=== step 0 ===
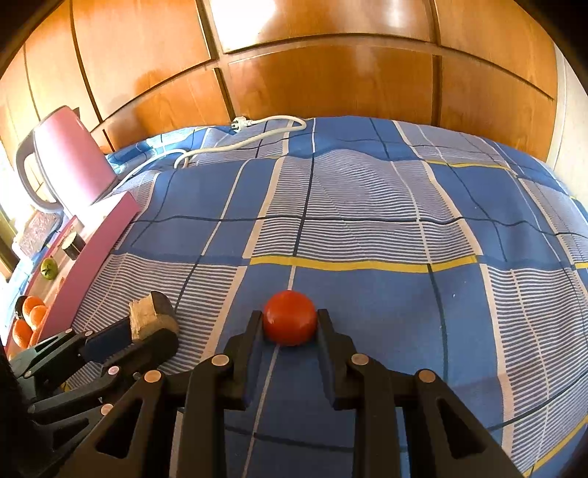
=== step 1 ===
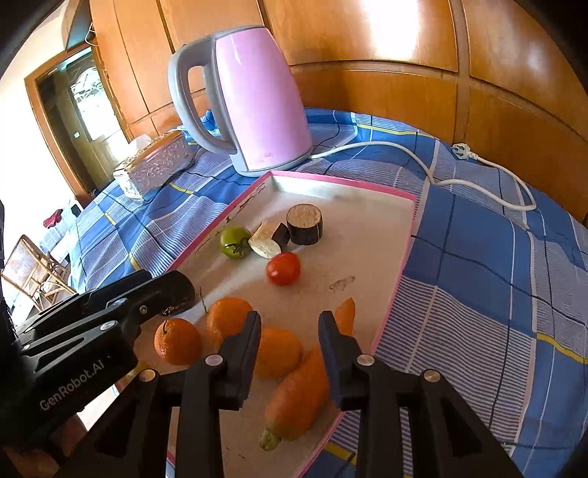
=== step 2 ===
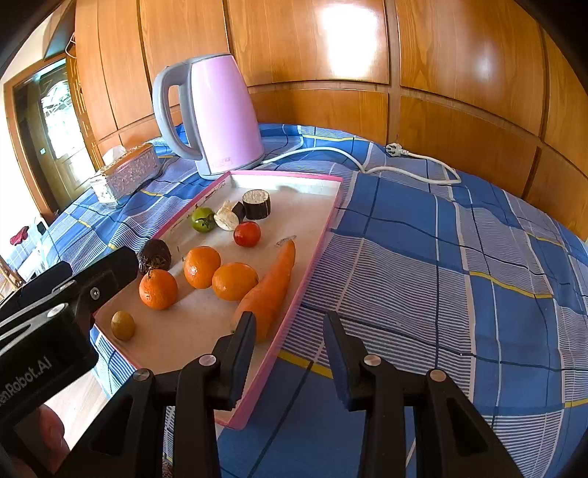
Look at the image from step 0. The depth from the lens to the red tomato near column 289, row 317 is eleven centimetres.
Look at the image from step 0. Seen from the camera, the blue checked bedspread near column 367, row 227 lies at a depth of sixteen centimetres.
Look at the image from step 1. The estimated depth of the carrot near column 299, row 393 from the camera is eleven centimetres.
